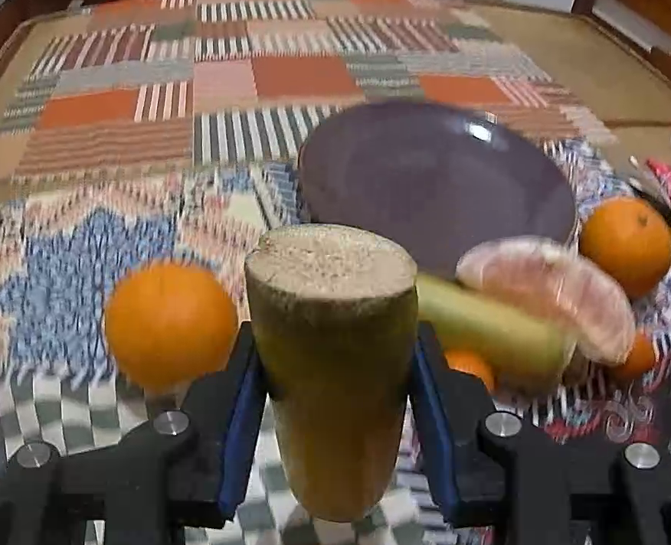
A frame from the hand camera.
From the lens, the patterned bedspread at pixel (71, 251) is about 26.8 centimetres away.
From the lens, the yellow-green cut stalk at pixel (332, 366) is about 9.0 centimetres away.
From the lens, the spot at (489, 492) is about 6.8 centimetres away.
